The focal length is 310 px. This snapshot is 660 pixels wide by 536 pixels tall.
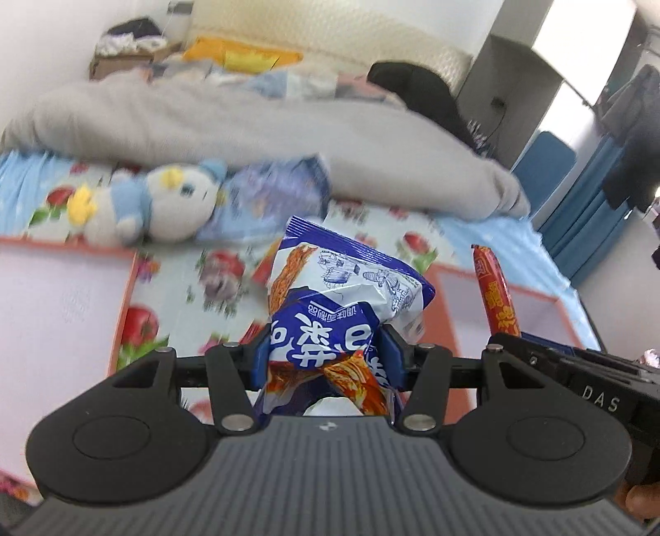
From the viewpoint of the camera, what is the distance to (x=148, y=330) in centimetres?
34.7

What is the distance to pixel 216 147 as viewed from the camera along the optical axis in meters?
0.57

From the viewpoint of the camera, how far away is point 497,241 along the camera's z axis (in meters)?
0.83

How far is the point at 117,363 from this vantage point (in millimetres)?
296

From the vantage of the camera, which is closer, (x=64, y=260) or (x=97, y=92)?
(x=64, y=260)

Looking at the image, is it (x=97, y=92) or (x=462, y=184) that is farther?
(x=462, y=184)

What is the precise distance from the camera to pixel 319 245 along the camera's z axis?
0.18 meters

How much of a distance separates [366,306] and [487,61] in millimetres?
2293

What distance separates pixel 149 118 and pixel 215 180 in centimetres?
28.4

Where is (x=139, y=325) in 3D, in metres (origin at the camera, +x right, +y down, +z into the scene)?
(-0.251, 0.088, 0.346)

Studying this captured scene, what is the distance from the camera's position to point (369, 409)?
0.12m

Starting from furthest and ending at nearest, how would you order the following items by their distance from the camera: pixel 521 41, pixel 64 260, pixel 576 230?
pixel 576 230 > pixel 521 41 > pixel 64 260

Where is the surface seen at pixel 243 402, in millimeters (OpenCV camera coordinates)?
(-21, 35, 68)

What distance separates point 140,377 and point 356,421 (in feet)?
0.21

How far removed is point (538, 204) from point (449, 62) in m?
1.10

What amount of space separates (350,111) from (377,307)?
0.86 metres

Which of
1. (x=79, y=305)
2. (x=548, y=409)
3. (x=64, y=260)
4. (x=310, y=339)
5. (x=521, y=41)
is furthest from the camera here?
(x=521, y=41)

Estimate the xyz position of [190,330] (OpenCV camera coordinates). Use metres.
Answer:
(-0.184, 0.094, 0.373)

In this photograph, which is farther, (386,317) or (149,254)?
(149,254)

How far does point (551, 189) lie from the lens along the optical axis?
4.869 ft

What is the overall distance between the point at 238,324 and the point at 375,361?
0.32 metres

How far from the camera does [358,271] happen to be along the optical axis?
164mm

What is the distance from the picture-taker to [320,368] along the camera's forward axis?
0.12m
